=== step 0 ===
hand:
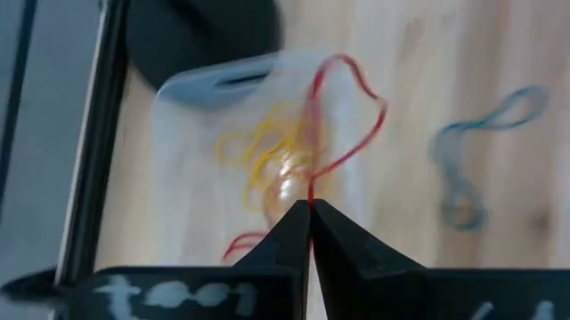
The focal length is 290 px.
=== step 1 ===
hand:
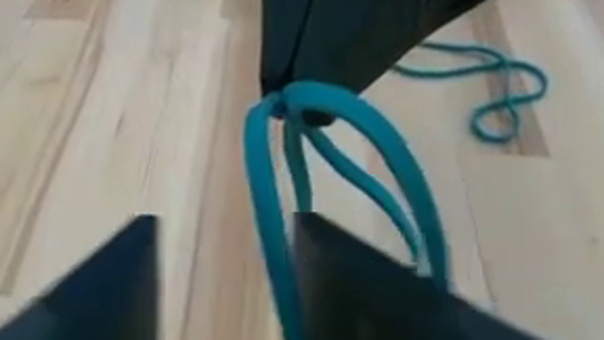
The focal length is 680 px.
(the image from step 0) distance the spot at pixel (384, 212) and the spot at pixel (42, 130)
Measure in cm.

171.7 centimetres

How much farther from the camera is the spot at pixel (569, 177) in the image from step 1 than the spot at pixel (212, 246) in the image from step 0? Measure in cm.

7.6 centimetres

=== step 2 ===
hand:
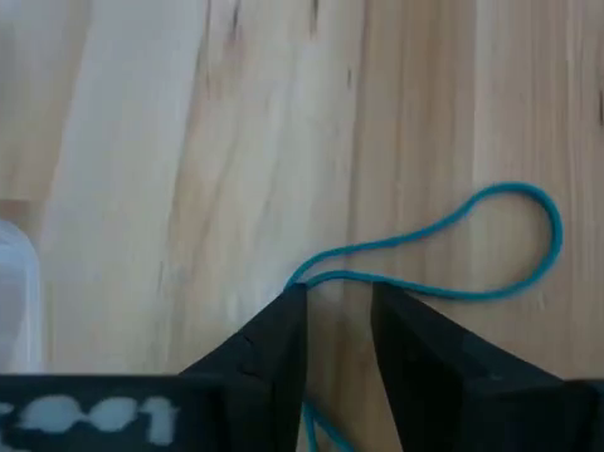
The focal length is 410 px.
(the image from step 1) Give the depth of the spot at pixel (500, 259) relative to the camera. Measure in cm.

31.3 centimetres

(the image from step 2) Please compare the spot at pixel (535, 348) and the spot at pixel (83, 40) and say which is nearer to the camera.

the spot at pixel (535, 348)

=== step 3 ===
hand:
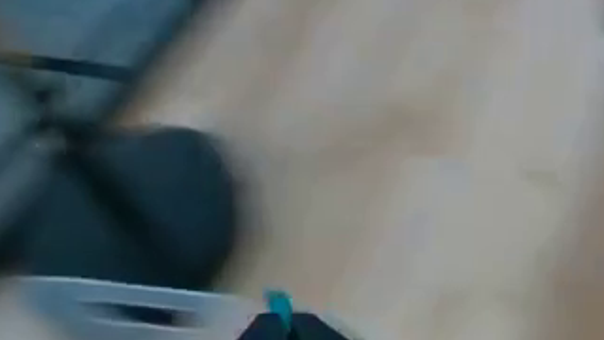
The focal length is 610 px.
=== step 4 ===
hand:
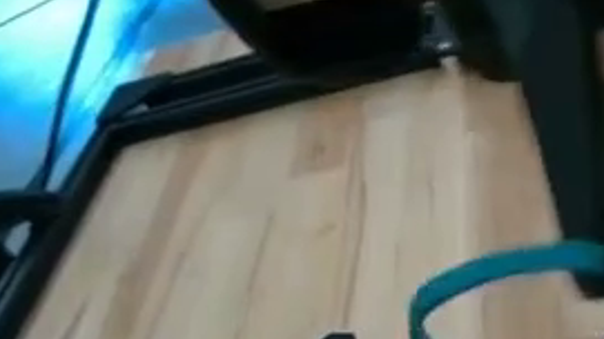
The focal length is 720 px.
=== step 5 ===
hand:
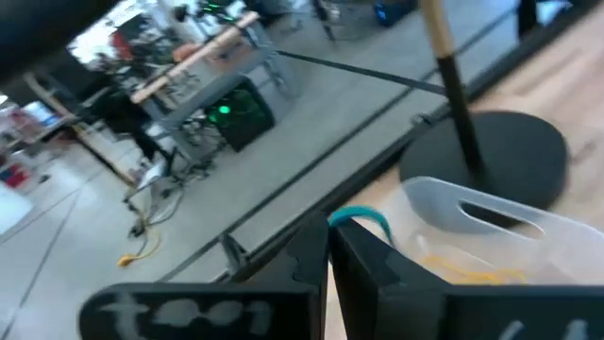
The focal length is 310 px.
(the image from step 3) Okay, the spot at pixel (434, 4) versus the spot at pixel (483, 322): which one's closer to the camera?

the spot at pixel (483, 322)

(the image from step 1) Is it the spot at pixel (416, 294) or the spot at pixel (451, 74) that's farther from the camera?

the spot at pixel (451, 74)

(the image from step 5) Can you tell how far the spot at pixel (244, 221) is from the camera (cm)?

202.0 centimetres

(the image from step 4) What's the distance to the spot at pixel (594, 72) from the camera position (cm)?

10.7 centimetres

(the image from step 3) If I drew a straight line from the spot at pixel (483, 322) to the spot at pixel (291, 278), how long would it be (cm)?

10.0 centimetres

